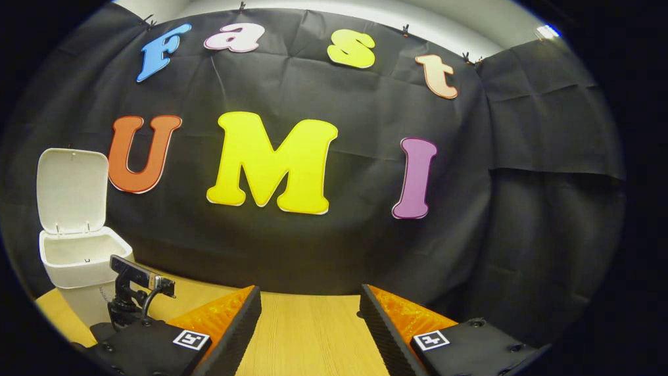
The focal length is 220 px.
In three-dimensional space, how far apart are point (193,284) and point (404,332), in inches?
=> 28.1 inches
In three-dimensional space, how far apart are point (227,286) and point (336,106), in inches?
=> 29.6 inches
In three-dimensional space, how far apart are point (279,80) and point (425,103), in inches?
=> 21.7 inches
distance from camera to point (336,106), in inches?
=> 24.7 inches
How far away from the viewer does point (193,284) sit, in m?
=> 0.511 metres
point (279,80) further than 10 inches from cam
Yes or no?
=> yes
